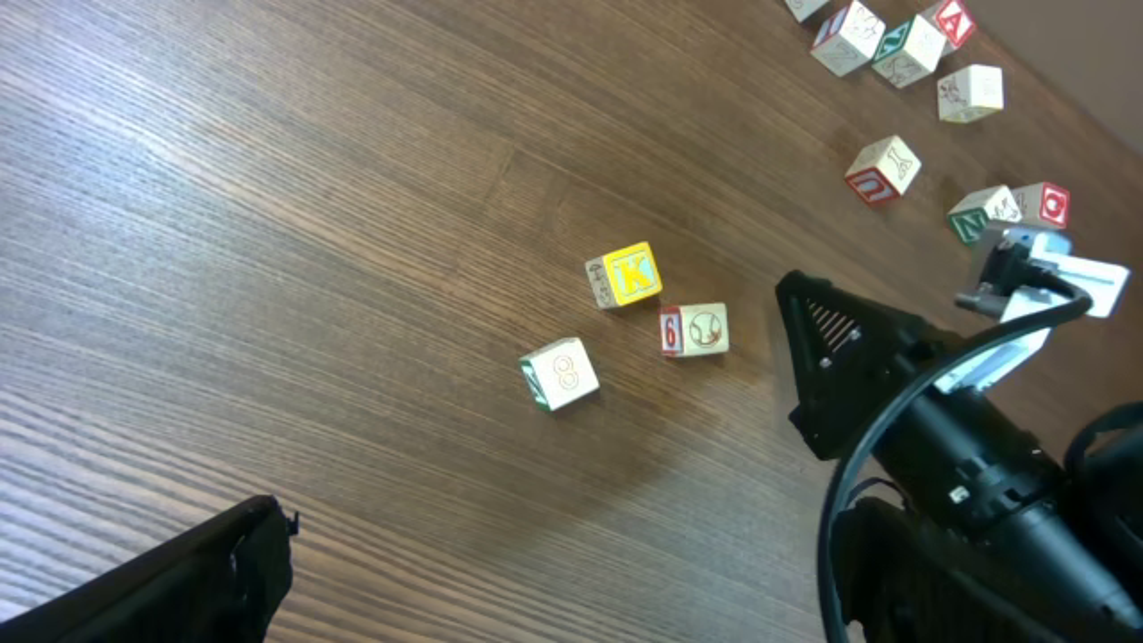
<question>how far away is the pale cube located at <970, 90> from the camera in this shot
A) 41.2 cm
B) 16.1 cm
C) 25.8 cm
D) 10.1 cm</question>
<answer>A</answer>
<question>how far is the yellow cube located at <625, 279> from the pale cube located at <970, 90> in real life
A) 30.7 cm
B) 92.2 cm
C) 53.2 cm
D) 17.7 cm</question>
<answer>A</answer>
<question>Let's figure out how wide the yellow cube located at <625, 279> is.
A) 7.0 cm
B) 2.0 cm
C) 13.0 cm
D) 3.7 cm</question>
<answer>D</answer>
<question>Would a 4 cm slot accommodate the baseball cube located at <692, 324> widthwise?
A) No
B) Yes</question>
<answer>B</answer>
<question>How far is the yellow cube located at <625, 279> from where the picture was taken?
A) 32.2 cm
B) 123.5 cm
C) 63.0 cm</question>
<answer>A</answer>
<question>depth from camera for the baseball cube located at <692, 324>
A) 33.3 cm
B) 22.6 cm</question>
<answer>A</answer>
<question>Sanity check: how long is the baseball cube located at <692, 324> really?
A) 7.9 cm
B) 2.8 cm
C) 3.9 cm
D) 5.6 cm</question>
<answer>C</answer>
